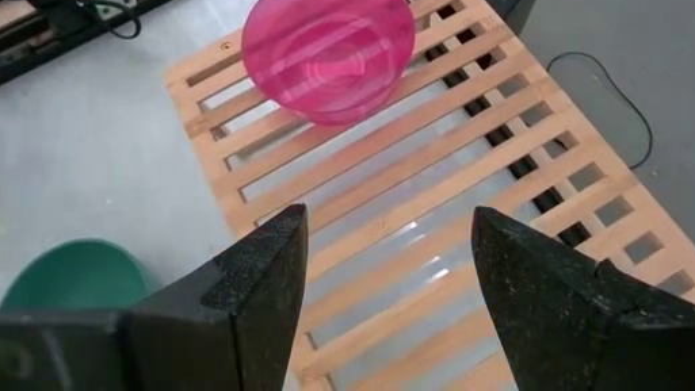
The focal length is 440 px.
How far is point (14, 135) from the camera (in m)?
0.552
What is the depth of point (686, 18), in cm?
146.1
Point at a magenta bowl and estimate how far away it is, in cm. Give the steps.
Location: (324, 39)
Edge pixels: (255, 4), (399, 76)
Size in pixels = √((399 - 255)² + (76 - 4)²) = 161 px
Actual size ≈ 11.6 cm
Depth = focal length · actual size / size in pixels = 440 · 11.6 / 161 = 31.7 cm
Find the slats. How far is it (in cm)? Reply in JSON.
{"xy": [455, 175], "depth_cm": 30.0}
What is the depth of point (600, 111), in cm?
135.7
